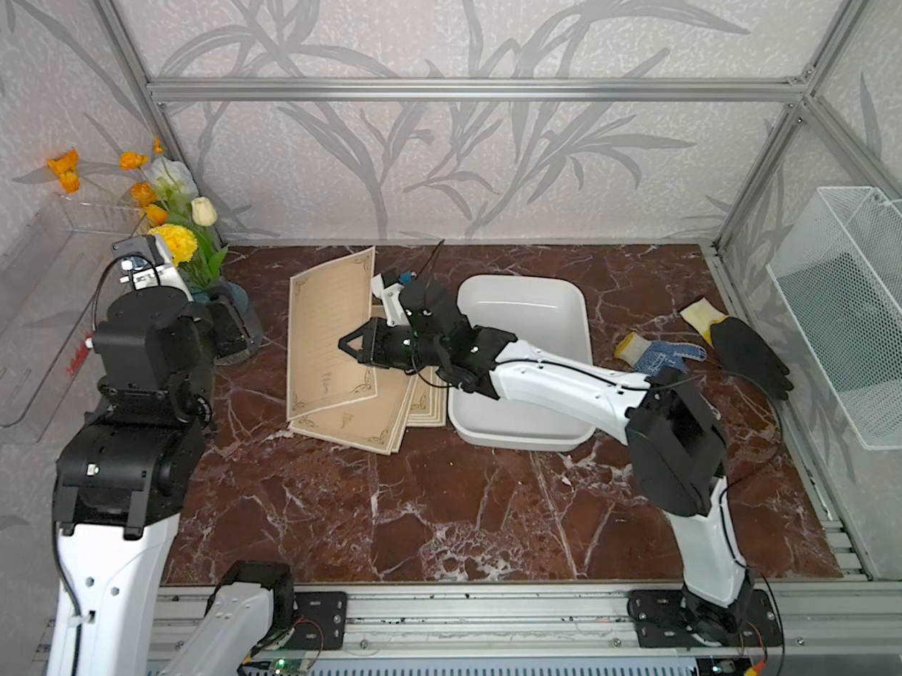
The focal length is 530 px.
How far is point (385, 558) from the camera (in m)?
0.810
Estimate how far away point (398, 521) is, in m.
0.847
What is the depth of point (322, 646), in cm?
72.5
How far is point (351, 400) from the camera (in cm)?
76.9
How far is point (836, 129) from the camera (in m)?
0.894
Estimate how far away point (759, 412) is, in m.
0.968
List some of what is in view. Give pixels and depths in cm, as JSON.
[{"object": "black yellow work glove", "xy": [758, 370], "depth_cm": 100.6}, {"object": "aluminium cage frame", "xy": [801, 93], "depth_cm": 95.7}]
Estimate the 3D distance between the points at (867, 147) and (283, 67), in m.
0.991
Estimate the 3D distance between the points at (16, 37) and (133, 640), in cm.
75.6
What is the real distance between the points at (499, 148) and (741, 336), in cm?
61.9
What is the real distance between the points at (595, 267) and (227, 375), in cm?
80.5
